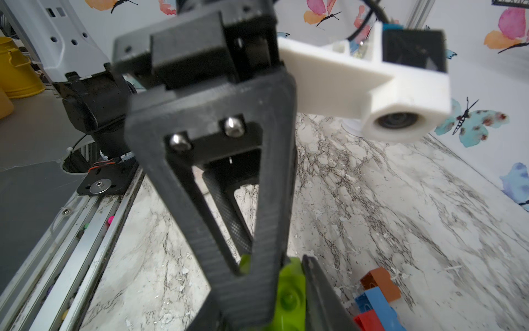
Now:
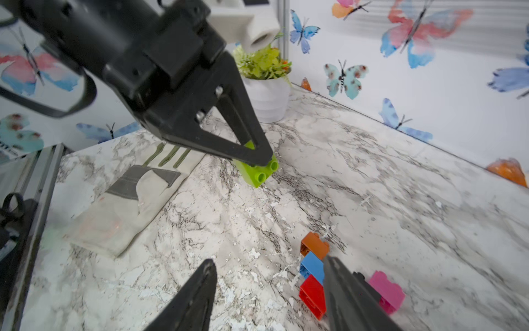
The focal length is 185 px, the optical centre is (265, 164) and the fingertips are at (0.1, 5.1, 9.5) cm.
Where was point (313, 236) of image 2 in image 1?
[385, 273]
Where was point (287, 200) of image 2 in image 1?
[358, 221]
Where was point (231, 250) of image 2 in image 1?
[291, 240]
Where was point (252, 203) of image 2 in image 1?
[321, 207]
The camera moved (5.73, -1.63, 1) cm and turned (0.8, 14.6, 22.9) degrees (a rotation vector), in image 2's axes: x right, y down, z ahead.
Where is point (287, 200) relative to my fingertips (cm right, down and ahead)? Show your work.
Match in image 1: (358, 221)
Lens distortion: small
Without the rotation = (358, 221) rotated by (-0.8, -14.6, -22.9) degrees = (319, 190)
Parallax in x = 319 - 287 = 32 px
Pixels from centre = 319 - 265 = 54 px
Depth = (focal length * move right - pixels from centre * move ahead) / parallax = (185 * 5.73 - 54 * 1) / 32 = (1060.05 - 54) / 32 = 1006.05 / 32 = 31.4 cm
Right of the camera: about 3.7 cm
Down from the camera: about 5.7 cm
Offset = (right, down, depth) - fingertips = (3.7, 5.7, 31.4) - (0.1, 5.1, 9.5) = (3.6, 0.6, 21.9) cm
Would closing now pinch that exact spot? no
